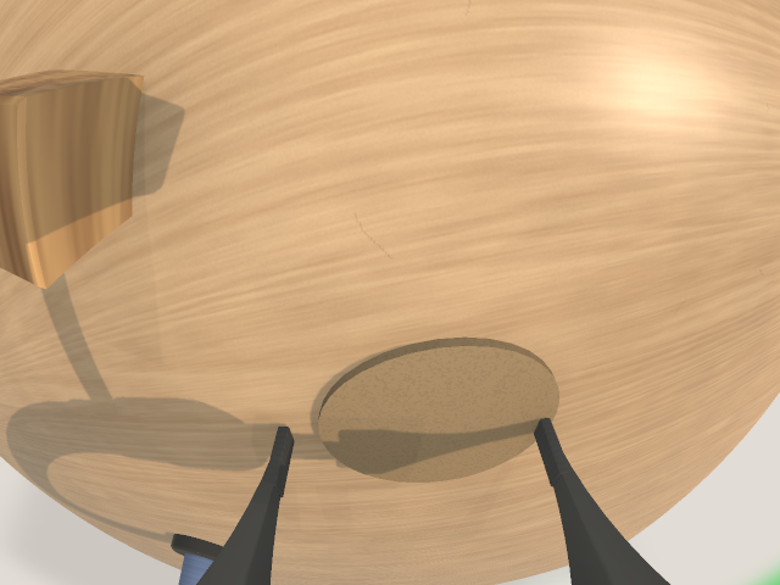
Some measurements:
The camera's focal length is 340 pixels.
hmm, the cube... left of my hand or right? -> left
Which way in the onboard image, up or down, gets the tool pointing at the coaster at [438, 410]? -> up
need to line up on pixel [425, 508], how much each way
Report lengths in centimeters. -> 1.2 cm to the right, then 10.3 cm down
Calculate the end-effector-frame translation, excluding approach, that aligns the gripper with pixel [728, 358]. Report lengths in centimeters. -> 18.9 cm to the right, then 1.8 cm up
Looking at the image, how far left or right of the fingertips is the coaster? Report lengths in centimeters. -> 0.7 cm to the right
